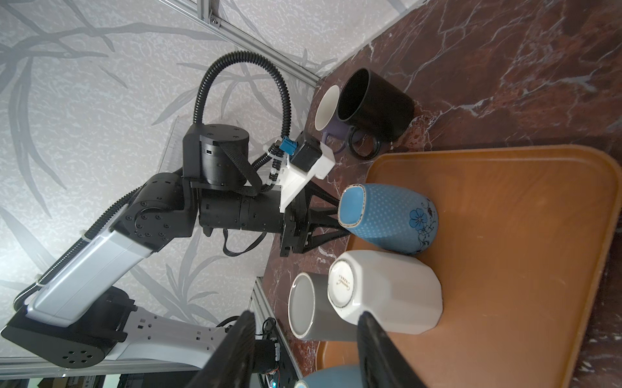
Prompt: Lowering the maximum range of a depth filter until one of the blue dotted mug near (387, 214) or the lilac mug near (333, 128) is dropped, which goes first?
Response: The lilac mug.

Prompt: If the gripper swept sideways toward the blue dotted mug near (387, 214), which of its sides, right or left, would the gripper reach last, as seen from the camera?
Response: Right.

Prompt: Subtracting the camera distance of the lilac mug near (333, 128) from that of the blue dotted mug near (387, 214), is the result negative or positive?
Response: Negative.

